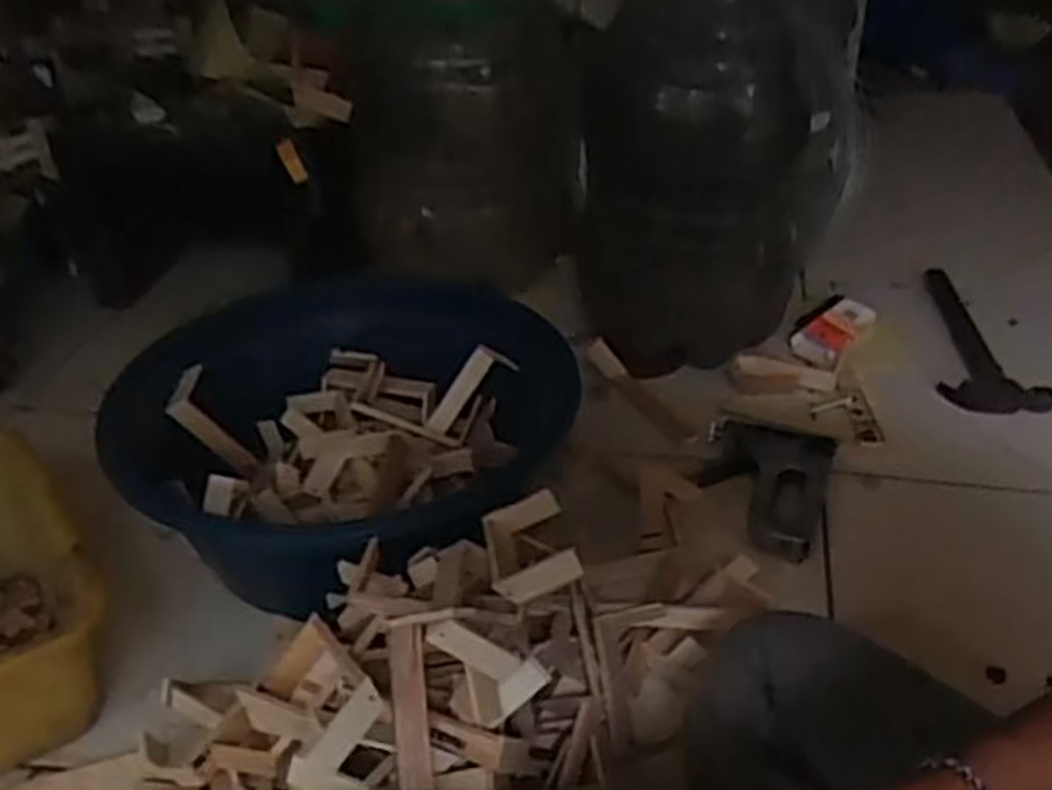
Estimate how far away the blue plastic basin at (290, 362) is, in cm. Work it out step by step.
Edges: (94, 424), (572, 424)
Actual size ≈ 39.2 cm
Size in the image = 572 − 94 = 478 px
Focal length ≈ 1000 px
Distance from the camera = focal length × actual size ÷ size in the image = 1000 × 39.2 ÷ 478 = 82.0 cm
